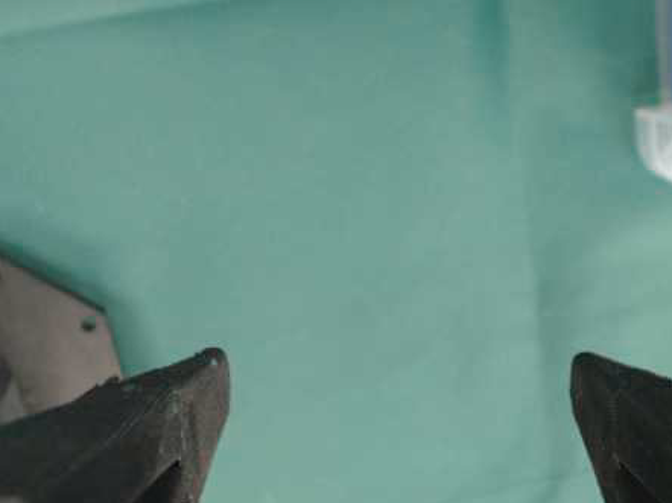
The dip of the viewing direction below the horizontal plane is 72 degrees.
